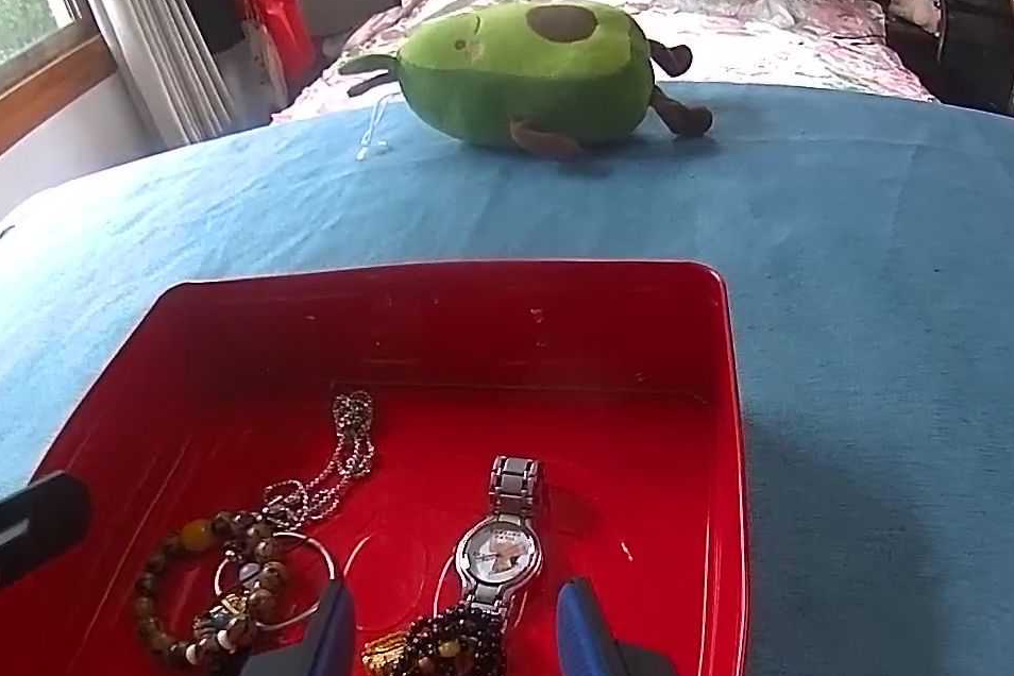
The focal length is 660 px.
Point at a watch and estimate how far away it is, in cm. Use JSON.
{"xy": [500, 555], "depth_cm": 22.3}
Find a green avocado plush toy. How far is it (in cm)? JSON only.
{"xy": [547, 80], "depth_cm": 37.4}
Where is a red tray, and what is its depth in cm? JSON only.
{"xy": [594, 368], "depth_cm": 25.9}
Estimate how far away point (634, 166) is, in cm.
38.9
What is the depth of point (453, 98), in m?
0.407
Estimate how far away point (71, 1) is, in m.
1.385
